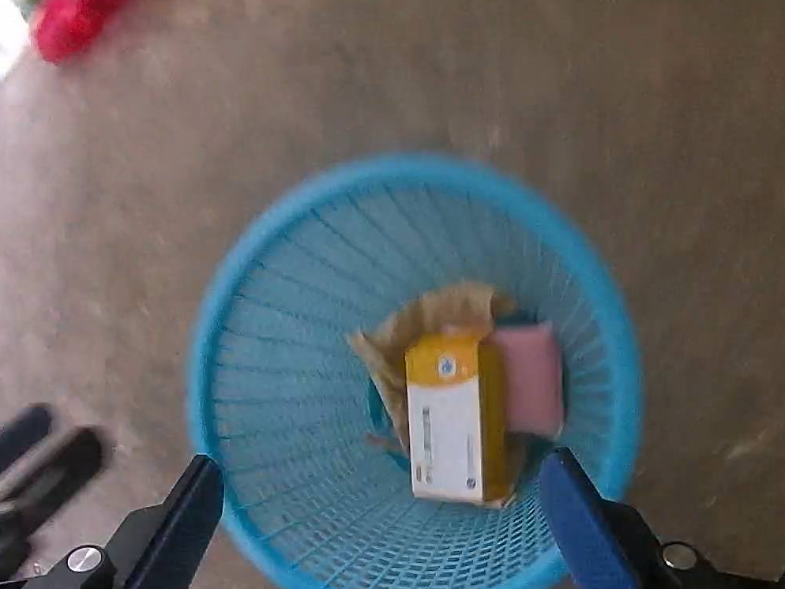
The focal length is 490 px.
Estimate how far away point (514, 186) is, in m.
0.208
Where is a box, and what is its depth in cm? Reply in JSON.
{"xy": [453, 422], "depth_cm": 35.4}
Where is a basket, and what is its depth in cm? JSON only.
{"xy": [303, 287], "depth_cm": 31.5}
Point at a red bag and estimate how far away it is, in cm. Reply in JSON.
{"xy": [88, 3], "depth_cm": 67.1}
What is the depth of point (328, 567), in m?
0.272
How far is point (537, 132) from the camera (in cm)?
42.9
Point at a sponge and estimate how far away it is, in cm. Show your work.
Location: (532, 380)
Edge pixels: (522, 324), (542, 437)
Apparent span = √((542 − 522)² + (437 − 324)²) = 115 px
Real span ≈ 8.6 cm
Distance from the camera = focal length × real span ÷ apparent span = 490 × 8.6 ÷ 115 = 36.6 cm
